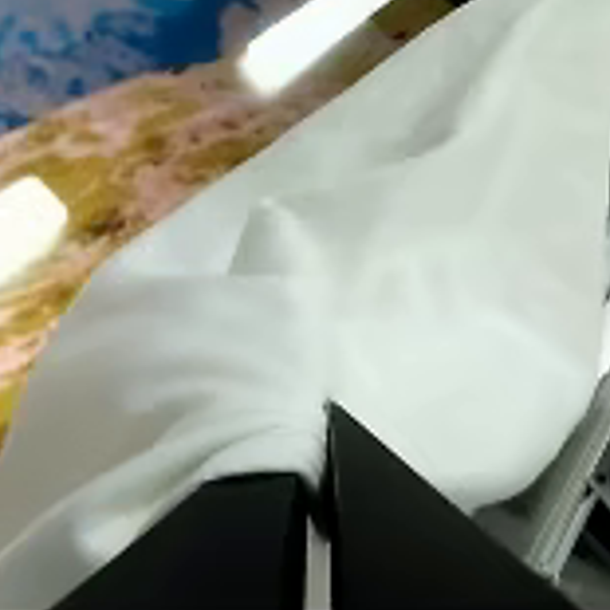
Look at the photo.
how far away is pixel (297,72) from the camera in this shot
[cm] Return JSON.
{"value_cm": 77.5}
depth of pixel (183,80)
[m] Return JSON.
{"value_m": 0.713}
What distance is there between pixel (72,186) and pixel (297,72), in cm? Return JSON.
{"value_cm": 23.4}
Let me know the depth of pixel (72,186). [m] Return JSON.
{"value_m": 0.634}
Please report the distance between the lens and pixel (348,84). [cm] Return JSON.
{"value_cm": 80.4}
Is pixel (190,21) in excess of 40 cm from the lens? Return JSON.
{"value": true}
